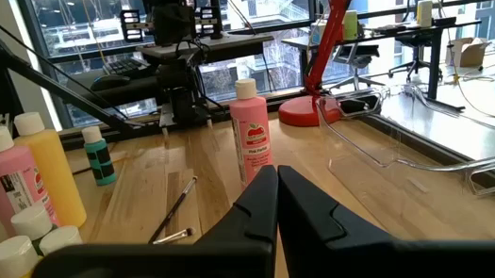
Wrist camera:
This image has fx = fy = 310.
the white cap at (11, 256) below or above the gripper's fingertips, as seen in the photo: Below
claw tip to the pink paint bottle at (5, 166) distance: 34 centimetres
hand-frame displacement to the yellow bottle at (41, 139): Left by 27 centimetres, down by 9 centimetres, forward by 24 centimetres
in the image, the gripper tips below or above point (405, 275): Above
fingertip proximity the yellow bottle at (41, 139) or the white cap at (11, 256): The white cap
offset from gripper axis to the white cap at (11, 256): Left by 19 centimetres, down by 12 centimetres
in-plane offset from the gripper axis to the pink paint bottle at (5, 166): Left by 27 centimetres, down by 10 centimetres
